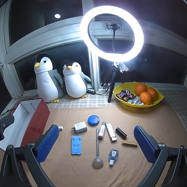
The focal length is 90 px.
### Work out which of the blue round tin seen at column 93, row 120 and the blue phone stand seen at column 76, row 145 is closer to the camera.
A. the blue round tin
B. the blue phone stand
B

### Tell me how far into the scene the lighter seen at column 111, row 134 sits, measured from the camera.
A. 67.0 centimeters
B. 32.6 centimeters
B

### The blue round tin seen at column 93, row 120: how wide?
A. 2.7 centimeters
B. 5.2 centimeters
C. 19.1 centimeters
D. 10.0 centimeters
B

### Measure how far the black cap seen at column 120, row 132 and the white charger plug seen at column 79, row 127 are from each other.
A. 16.7 centimeters
B. 8.1 centimeters
C. 5.6 centimeters
D. 11.6 centimeters
A

